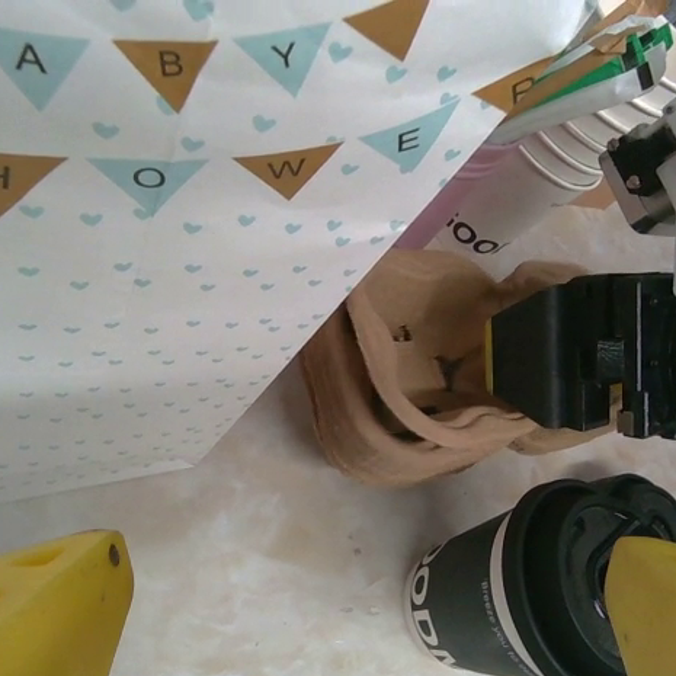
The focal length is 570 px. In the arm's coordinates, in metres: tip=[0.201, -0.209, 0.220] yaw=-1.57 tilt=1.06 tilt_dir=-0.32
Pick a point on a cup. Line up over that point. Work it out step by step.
Cup: pixel (502, 599)
Spot straight below the gripper: (144, 634)
Error right in the image ~ 0.120 m
Error up in the image ~ 0.012 m
Image right, in the arm's axes = (cos(yaw), sin(yaw)) = (cos(-1.57), sin(-1.57)) = (0.001, -1.000)
Image up, in the arm's axes = (-sin(yaw), cos(yaw)) = (1.000, 0.001)
Move = error right * image right + error up * image up = 0.120 * (0.001, -1.000) + 0.012 * (1.000, 0.001) = (0.012, -0.120) m
New position = tip + move = (0.201, -0.209) + (0.012, -0.120) = (0.213, -0.329) m
Length of the move = sqrt(0.012**2 + (-0.120)**2) = 0.121 m
Lined up before moving (within 0.02 m)? 0.121 >= 0.02, so no
